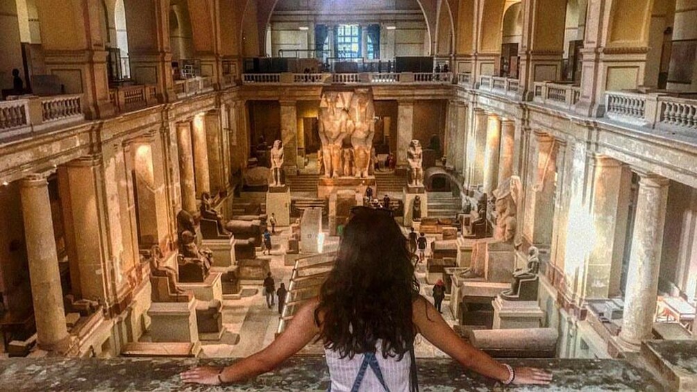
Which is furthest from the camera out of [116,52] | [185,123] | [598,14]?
[116,52]

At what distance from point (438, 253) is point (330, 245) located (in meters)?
3.64

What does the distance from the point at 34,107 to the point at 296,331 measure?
9563 mm

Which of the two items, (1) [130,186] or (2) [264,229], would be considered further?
(2) [264,229]

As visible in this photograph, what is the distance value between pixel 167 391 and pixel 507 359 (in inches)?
68.3

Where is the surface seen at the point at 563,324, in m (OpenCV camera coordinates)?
(4.81, 2.88, 13.32)

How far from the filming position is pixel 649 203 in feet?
34.9

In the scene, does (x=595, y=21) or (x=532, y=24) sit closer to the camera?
(x=595, y=21)

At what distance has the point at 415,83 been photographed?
95.0 ft

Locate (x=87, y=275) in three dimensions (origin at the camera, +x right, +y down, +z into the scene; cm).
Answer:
(-571, 173, 1299)

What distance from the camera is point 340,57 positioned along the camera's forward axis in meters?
39.4

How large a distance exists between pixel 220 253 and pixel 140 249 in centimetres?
271

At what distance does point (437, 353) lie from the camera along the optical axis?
533 inches

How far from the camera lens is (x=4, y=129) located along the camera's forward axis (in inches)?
379

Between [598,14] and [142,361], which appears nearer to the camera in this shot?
[142,361]

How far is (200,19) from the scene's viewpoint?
76.8 ft

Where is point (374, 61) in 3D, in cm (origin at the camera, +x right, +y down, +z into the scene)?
(164, -851, 3759)

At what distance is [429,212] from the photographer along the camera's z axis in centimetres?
2561

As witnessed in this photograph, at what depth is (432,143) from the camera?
33281 mm

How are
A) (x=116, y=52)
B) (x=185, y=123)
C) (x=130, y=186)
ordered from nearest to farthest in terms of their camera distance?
(x=130, y=186), (x=185, y=123), (x=116, y=52)

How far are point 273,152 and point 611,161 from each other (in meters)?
13.9

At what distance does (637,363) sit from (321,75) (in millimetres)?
27385

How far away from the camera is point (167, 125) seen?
17.6 meters
